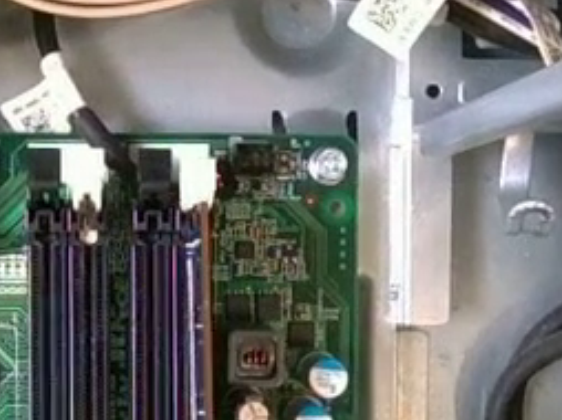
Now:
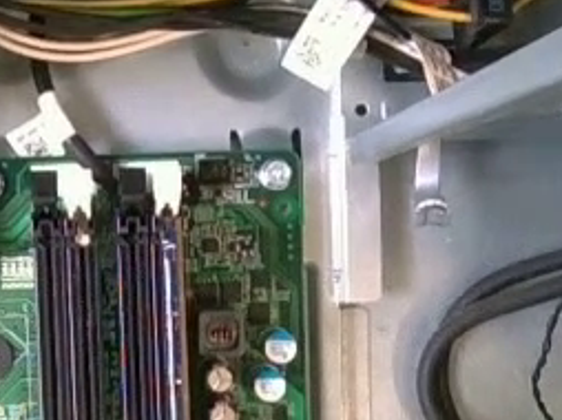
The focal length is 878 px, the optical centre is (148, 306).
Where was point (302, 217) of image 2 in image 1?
[356, 219]
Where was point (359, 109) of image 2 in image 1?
[431, 90]
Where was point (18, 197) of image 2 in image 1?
[12, 182]
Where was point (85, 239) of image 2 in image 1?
[92, 236]
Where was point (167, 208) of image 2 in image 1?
[197, 202]
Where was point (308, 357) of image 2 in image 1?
[358, 389]
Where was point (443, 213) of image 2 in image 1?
[545, 218]
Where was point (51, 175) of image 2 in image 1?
[54, 155]
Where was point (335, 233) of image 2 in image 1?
[394, 239]
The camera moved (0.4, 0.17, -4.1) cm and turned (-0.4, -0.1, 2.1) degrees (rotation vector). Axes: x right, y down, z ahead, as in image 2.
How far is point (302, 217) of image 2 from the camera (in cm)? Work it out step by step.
Match in image 1: (356, 219)
Lens distortion: small
Without the rotation = (356, 219) rotated by (0.4, 0.1, -2.1) degrees = (354, 205)
Shift in x = 354 - 302 = 52 px
Pixels from centre = 354 - 148 = 206 px
Depth = (focal length × move right - pixels from centre × move ahead) / shift = (878 × 0.4 - 206 × (-4.1)) / 52 = (351.2 - (-844.6)) / 52 = 1195.8 / 52 = 23.0 cm
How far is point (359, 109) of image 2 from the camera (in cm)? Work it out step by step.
Match in image 1: (431, 90)
Lens distortion: small
Without the rotation = (431, 90) rotated by (0.4, 0.1, -2.1) degrees = (425, 73)
Shift in x = 425 - 359 = 66 px
Pixels from centre = 425 - 148 = 277 px
Depth = (focal length × move right - pixels from centre × move ahead) / shift = (878 × 0.4 - 277 × (-4.1)) / 66 = (351.2 - (-1135.7)) / 66 = 1486.9 / 66 = 22.5 cm
